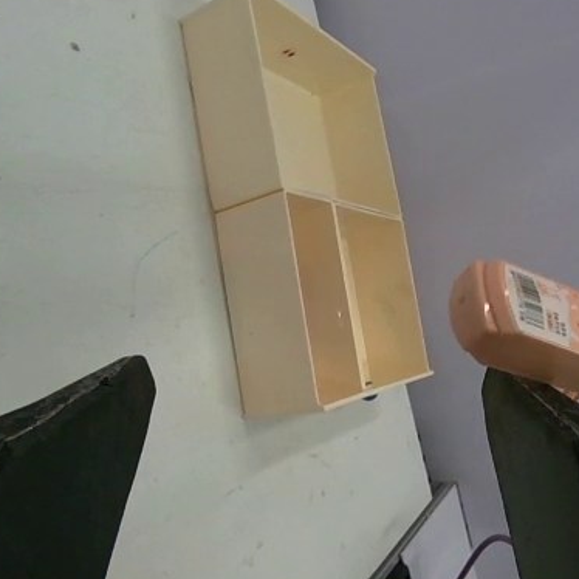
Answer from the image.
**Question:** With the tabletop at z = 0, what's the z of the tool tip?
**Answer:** Around 230 millimeters.

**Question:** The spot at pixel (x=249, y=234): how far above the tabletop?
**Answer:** Around 34 millimeters.

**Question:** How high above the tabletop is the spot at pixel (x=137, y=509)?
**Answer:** Around 0 millimeters.

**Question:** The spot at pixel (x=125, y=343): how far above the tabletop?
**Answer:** Around 0 millimeters.

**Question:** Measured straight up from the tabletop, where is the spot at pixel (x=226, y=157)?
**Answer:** Around 24 millimeters.

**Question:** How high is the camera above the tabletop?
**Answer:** Around 310 millimeters.

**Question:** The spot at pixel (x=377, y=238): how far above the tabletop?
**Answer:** Around 41 millimeters.

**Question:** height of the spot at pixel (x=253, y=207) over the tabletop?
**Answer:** Around 42 millimeters.

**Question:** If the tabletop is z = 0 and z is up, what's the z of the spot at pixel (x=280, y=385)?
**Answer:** Around 39 millimeters.

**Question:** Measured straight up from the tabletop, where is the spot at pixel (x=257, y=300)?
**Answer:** Around 30 millimeters.

